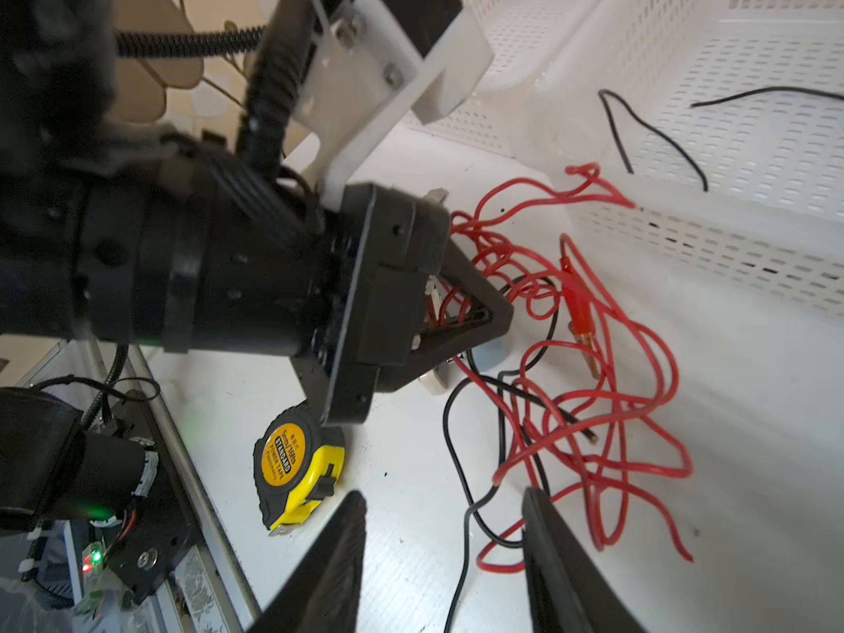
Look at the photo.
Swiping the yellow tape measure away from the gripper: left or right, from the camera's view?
left
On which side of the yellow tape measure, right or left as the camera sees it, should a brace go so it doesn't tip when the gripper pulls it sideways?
right
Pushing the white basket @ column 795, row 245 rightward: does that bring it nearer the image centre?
no
